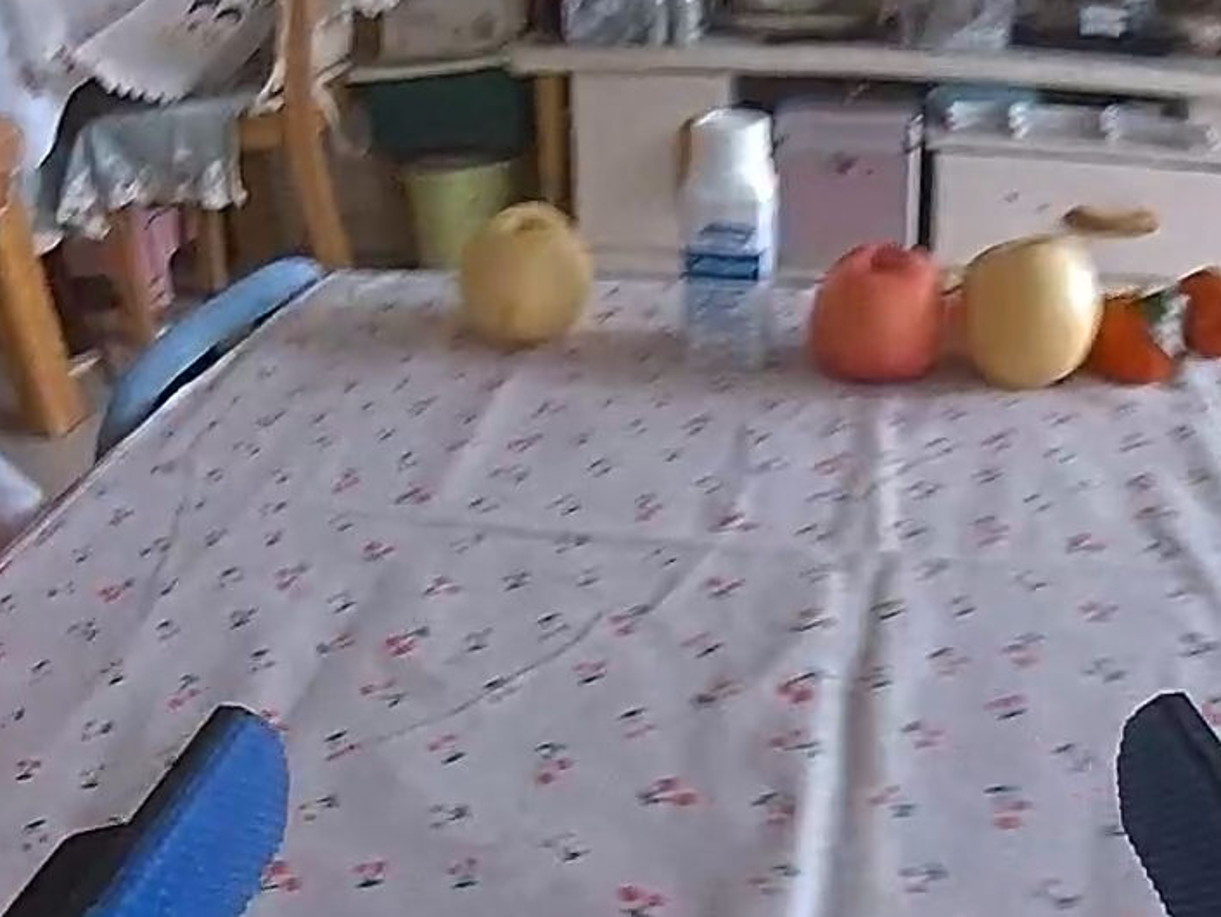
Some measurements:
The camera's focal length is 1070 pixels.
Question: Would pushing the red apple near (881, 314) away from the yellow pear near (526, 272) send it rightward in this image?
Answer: yes

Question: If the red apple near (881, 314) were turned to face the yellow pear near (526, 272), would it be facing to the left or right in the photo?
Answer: left

